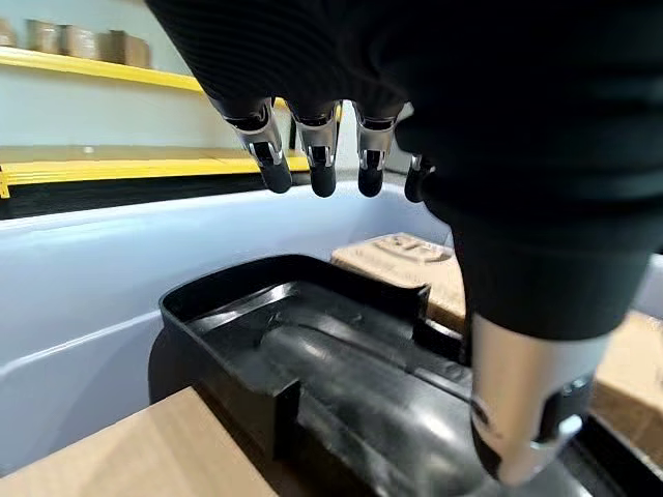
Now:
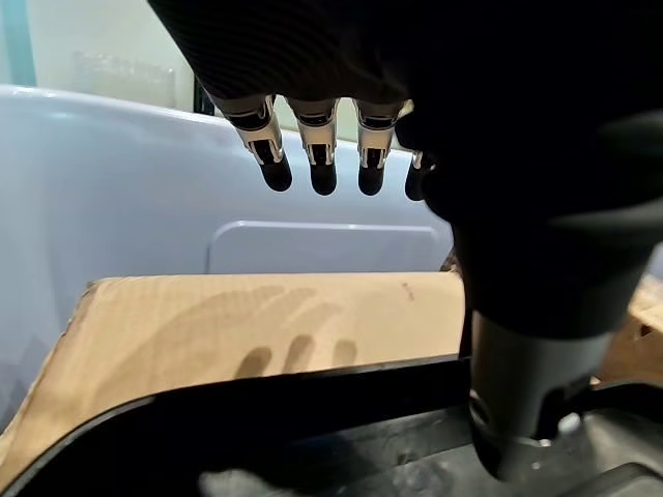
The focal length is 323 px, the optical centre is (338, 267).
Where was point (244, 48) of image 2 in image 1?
on the gripper
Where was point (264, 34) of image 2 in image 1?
on the gripper
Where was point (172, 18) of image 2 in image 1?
on the gripper
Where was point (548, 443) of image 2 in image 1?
on the gripper
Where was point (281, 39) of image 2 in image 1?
on the gripper
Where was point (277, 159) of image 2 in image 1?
on the gripper
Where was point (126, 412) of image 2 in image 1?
out of view
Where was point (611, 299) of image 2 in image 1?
on the gripper
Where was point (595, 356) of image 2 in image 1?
on the gripper
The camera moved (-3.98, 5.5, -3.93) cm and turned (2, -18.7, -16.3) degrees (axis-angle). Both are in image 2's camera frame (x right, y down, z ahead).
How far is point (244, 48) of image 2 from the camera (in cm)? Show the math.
Same point in image 1: it moves with the camera, so can't triangulate
Depth ~ 6.9 cm
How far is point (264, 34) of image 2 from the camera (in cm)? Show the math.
Same point in image 1: it moves with the camera, so can't triangulate
Depth ~ 6.5 cm
